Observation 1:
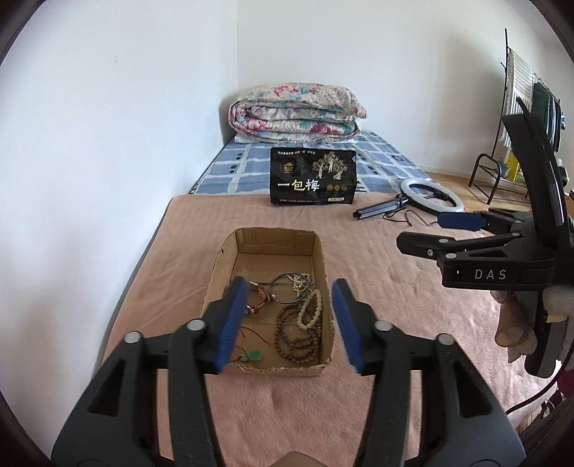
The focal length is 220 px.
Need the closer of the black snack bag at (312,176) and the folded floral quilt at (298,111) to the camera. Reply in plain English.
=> That's the black snack bag.
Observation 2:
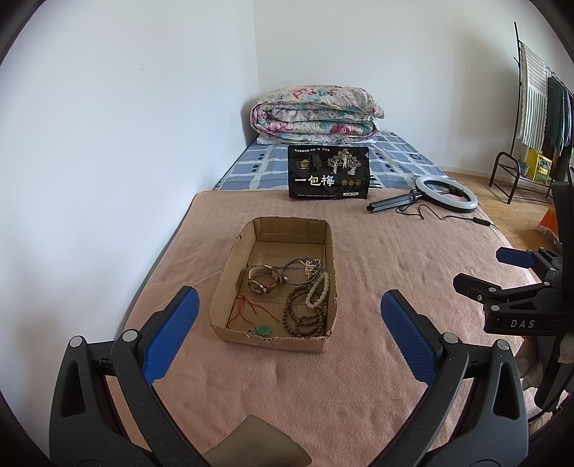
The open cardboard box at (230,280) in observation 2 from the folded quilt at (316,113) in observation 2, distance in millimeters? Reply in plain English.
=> roughly 1042 millimeters
